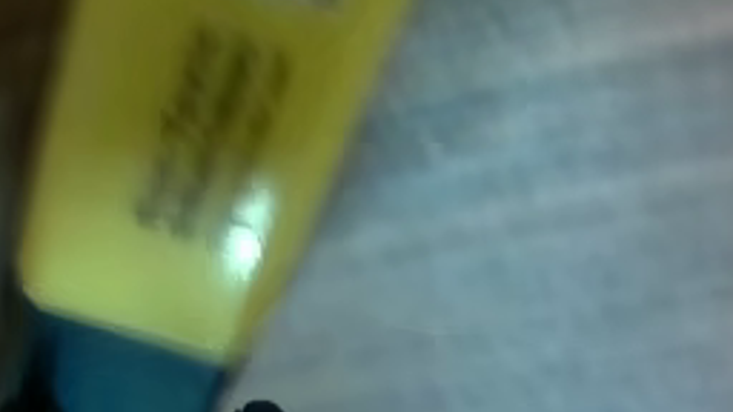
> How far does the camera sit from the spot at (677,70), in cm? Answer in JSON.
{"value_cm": 9.5}
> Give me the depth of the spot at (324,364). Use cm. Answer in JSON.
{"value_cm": 11.6}
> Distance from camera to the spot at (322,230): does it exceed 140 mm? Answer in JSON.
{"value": false}
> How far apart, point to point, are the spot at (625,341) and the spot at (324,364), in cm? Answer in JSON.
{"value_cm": 3.4}
